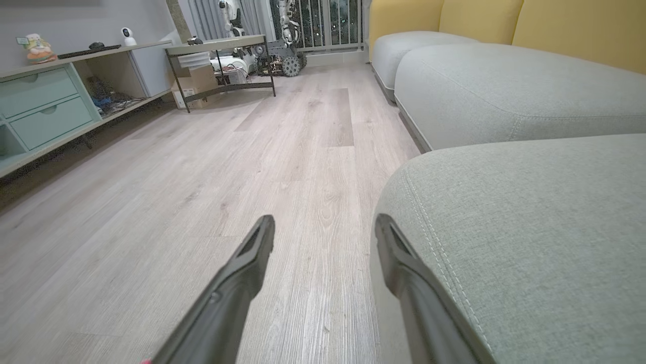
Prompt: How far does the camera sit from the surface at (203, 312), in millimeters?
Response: 72mm

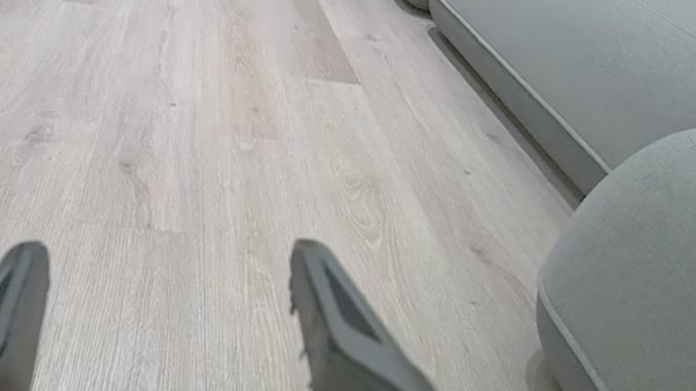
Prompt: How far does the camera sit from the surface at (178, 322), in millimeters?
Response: 730mm

